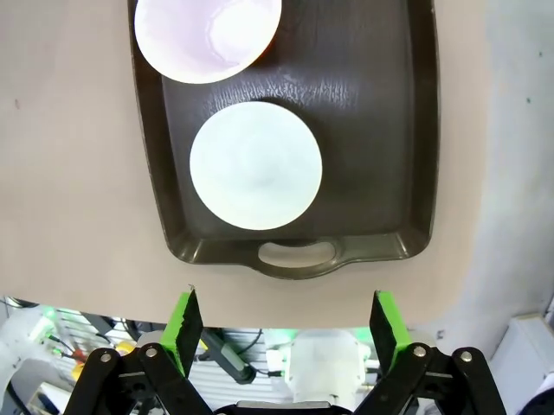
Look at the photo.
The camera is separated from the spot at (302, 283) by 377 millimeters.
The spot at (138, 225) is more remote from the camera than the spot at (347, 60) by 102 millimeters.
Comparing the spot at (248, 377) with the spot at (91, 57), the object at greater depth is the spot at (248, 377).
